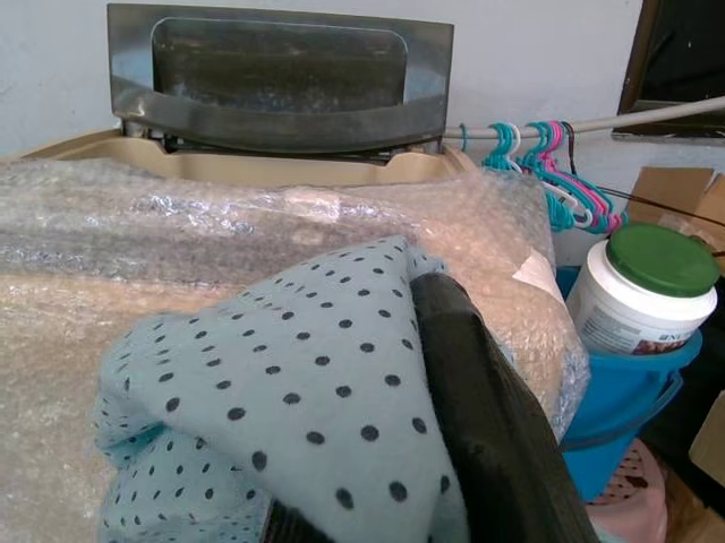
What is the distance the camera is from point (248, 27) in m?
0.585

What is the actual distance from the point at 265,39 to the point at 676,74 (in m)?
0.767

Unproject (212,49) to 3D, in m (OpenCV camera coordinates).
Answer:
(-0.196, -0.280, 0.590)

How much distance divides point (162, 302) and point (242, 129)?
1.303 feet

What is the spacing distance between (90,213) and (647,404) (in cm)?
57.7

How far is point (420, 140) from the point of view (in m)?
0.613

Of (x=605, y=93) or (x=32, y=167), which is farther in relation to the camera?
(x=605, y=93)

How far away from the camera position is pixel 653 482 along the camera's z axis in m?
0.716

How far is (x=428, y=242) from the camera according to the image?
30.8 cm

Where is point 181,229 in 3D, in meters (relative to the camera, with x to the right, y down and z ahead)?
(-0.119, -0.024, 0.298)

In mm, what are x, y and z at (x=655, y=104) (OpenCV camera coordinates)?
(556, -309, 877)

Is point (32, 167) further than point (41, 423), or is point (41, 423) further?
point (32, 167)

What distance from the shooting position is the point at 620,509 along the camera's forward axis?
66.8 centimetres

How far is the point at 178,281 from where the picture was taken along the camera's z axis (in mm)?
277

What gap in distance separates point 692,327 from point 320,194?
0.449 meters

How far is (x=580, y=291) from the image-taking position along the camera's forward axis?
597mm

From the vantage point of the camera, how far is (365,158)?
631 millimetres

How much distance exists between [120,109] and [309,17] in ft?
0.915

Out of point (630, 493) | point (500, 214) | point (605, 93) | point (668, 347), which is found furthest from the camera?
point (605, 93)

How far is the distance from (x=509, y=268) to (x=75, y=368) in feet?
0.903

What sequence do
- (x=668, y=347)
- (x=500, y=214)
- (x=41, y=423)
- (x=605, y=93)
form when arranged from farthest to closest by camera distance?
(x=605, y=93) → (x=668, y=347) → (x=500, y=214) → (x=41, y=423)

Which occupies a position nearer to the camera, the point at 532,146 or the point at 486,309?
the point at 486,309

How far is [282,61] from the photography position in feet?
1.944
